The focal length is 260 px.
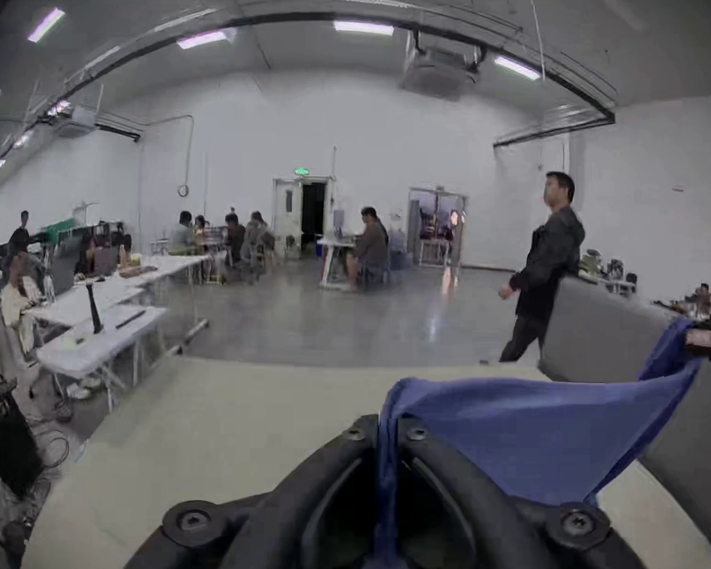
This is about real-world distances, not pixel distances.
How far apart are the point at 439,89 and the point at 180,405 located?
14.922 ft

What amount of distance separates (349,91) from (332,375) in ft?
23.62

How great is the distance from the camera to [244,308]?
325.2 cm

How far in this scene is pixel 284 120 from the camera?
19.424ft

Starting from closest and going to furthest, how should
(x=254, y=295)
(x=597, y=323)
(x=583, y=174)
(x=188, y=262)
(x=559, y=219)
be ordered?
1. (x=597, y=323)
2. (x=559, y=219)
3. (x=188, y=262)
4. (x=254, y=295)
5. (x=583, y=174)

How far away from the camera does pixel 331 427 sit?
2.646ft

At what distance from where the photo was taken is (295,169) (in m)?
6.30

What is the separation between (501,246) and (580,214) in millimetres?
2717

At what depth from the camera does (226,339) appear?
7.864 ft

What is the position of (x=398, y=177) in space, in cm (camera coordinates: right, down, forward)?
(106.1, -280.1, 648.6)

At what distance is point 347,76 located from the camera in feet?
18.55

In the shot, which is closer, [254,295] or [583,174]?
[254,295]

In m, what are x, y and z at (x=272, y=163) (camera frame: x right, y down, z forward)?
(-2.193, -3.112, 6.218)

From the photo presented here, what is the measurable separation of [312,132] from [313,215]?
220.3 cm

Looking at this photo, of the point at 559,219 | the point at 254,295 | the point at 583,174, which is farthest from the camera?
the point at 583,174

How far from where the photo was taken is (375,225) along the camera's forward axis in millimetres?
3945

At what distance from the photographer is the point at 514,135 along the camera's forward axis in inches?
228.67

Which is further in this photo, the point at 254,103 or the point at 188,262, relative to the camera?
the point at 254,103

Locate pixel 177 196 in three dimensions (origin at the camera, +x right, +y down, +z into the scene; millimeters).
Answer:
(-5021, -2509, 6149)

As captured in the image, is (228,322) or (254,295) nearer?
(228,322)

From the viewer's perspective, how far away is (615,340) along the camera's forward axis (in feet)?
2.22

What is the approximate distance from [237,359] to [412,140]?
656.3cm

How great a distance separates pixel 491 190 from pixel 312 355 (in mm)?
6980
